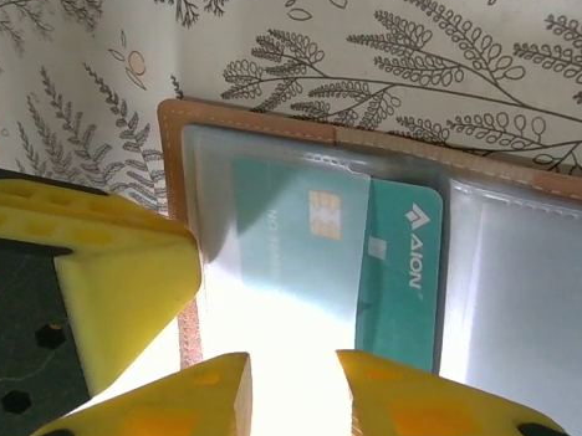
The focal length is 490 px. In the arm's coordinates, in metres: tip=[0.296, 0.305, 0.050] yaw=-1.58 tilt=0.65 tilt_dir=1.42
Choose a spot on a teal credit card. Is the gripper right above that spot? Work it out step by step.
Teal credit card: pixel (398, 295)
Where the gripper would land: (359, 310)
Error right in the picture ≈ 0.010 m
Error up in the picture ≈ 0.008 m
Picture right, in the arm's axes = (cos(yaw), sin(yaw)) = (cos(-1.58), sin(-1.58)) = (-0.009, -1.000)
Picture up, in the arm's axes = (-sin(yaw), cos(yaw)) = (1.000, -0.009)
Move = error right * picture right + error up * picture up = 0.010 * (-0.009, -1.000) + 0.008 * (1.000, -0.009) = (0.008, -0.010) m
New position = tip + move = (0.296, 0.305) + (0.008, -0.010) = (0.304, 0.295) m
Length of the move = sqrt(0.008^2 + (-0.010)^2) = 0.013 m
Lined up (within 0.02 m)? 0.013 < 0.02, so yes
